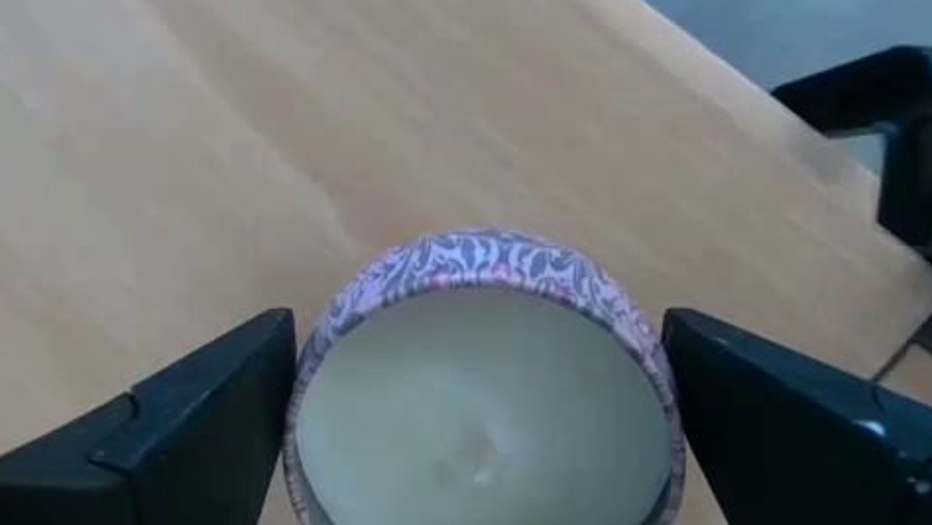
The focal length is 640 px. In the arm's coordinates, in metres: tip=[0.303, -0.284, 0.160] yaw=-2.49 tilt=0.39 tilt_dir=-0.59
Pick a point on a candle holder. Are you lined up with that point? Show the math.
Candle holder: pixel (465, 288)
Spot straight below the gripper: (492, 330)
Error right in the picture ≈ -0.003 m
Error up in the picture ≈ 0.009 m
Picture right, in the arm's axes = (cos(yaw), sin(yaw)) = (cos(-2.49), sin(-2.49)) = (-0.795, -0.606)
Picture up, in the arm's axes = (-sin(yaw), cos(yaw)) = (0.606, -0.795)
Move = error right × picture right + error up × picture up = -0.003 × (-0.795, -0.606) + 0.009 × (0.606, -0.795) = (0.008, -0.005) m
New position = tip + move = (0.303, -0.284) + (0.008, -0.005) = (0.311, -0.289) m
Length of the move = √(0.008² + (-0.005)²) = 0.009 m
Lined up (within 0.02 m)? 0.009 < 0.02, so yes
